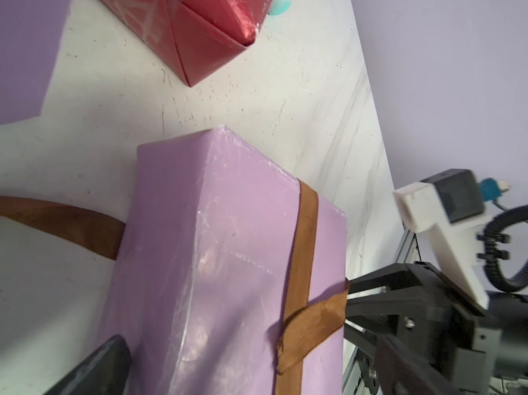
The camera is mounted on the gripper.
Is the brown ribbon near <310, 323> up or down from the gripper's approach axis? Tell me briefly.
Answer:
It's down.
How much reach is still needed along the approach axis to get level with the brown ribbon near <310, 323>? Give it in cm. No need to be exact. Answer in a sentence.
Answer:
Depth-wise, along the approach, the brown ribbon near <310, 323> lies in front of the fingers by 3 cm.
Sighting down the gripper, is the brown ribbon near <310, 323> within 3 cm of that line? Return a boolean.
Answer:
false
